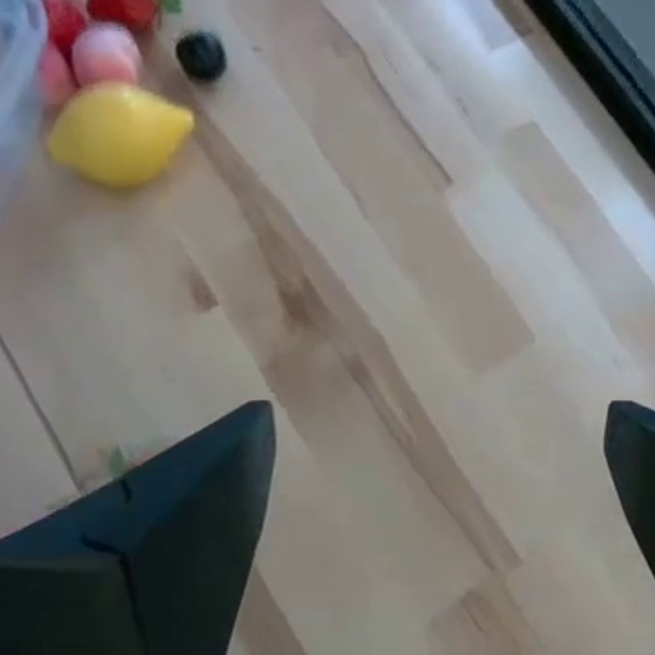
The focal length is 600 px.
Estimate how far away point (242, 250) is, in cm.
29.0
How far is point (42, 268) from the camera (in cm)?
26.3
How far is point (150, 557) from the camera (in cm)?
6.1
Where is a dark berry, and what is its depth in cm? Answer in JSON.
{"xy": [201, 53], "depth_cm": 29.7}
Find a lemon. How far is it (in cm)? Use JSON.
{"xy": [119, 135], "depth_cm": 25.7}
